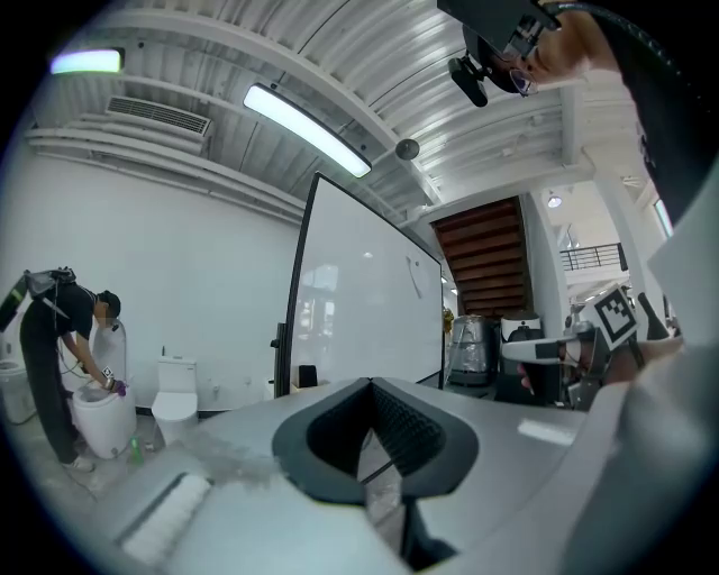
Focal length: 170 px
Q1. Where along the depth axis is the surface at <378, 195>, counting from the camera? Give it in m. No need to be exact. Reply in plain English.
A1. Close to 2.0 m.

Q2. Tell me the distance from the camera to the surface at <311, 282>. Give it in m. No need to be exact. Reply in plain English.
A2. Somewhere near 0.5 m.

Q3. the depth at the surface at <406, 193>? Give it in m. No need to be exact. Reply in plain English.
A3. Somewhere near 2.0 m.

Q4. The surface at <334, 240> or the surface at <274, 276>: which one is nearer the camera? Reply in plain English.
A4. Should be the surface at <334, 240>.

